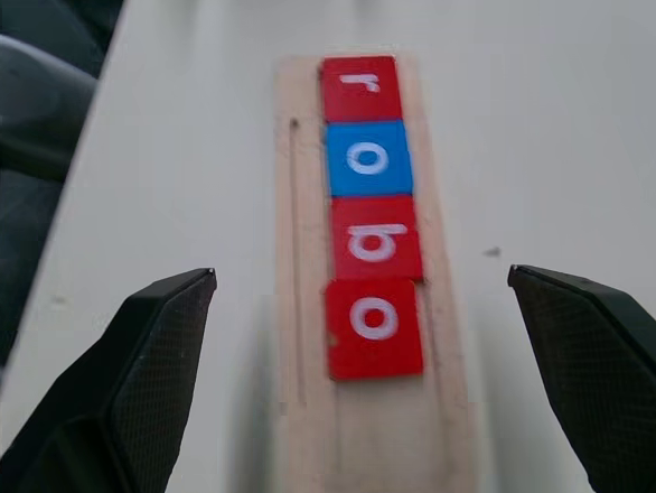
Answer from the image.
Distance of the point at (x=236, y=17) relative to the point at (x=226, y=197) in cm? Leave out the unit.
9.7
Distance of the point at (x=311, y=74) relative to the point at (x=294, y=425) in cm? Leave out the unit.
15.2
Distance of the point at (x=593, y=418) relative to the point at (x=472, y=400) in cm? Leave out the unit.
8.7
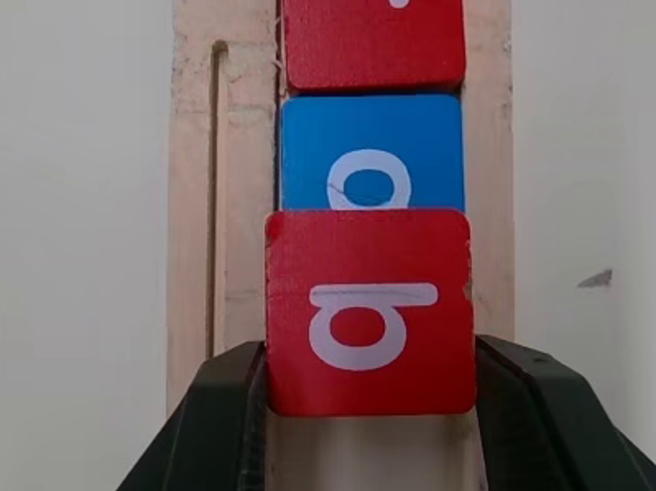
Distance of the point at (x=574, y=376) relative to the point at (x=226, y=342) in cm? Leave out the unit.
5.5
Distance of the point at (x=477, y=266) relative to the point at (x=357, y=63) in cm? Leave out the unit.
4.4
Distance of the point at (x=221, y=337) relative to the point at (x=605, y=477) in cm? Leave out the unit.
6.4
